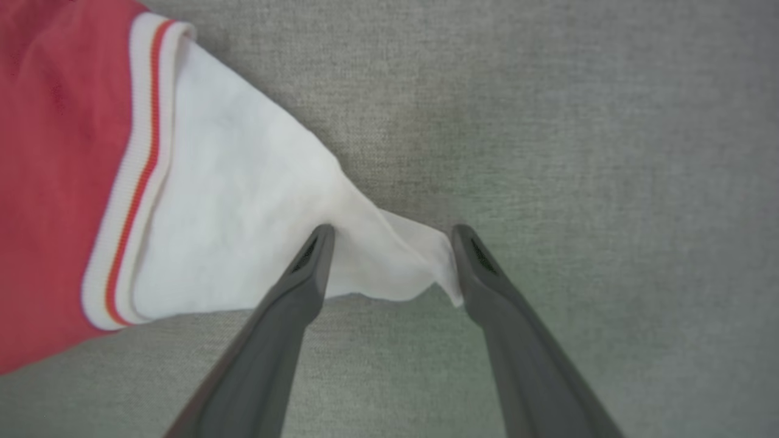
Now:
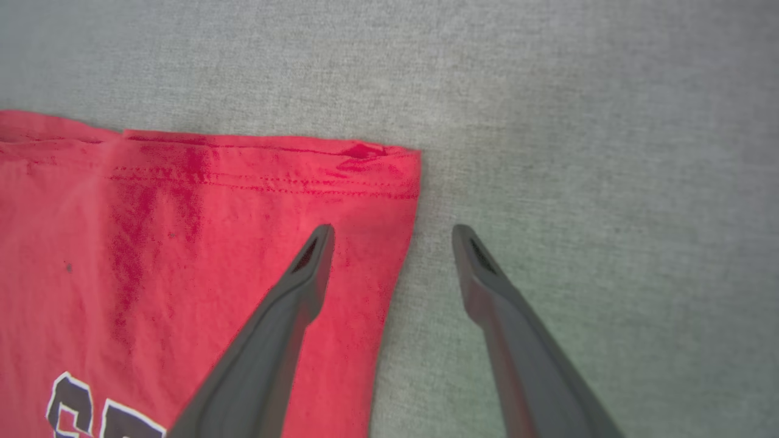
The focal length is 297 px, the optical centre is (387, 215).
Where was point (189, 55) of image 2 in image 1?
out of view
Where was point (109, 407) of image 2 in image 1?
out of view
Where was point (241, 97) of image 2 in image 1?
out of view
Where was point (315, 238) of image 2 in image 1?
on the gripper
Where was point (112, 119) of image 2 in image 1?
out of view
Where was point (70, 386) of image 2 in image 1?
out of view
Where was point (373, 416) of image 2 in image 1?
out of view
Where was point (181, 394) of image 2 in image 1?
out of view
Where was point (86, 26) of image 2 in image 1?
out of view
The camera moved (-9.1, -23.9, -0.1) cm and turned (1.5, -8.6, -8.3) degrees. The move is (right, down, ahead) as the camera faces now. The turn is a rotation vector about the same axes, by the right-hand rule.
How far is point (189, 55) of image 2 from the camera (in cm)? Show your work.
In image 1: out of view, so can't triangulate
Depth by eye ≈ 14.5 cm
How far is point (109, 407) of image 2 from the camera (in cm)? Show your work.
In image 1: out of view, so can't triangulate
Depth by eye ≈ 14.8 cm
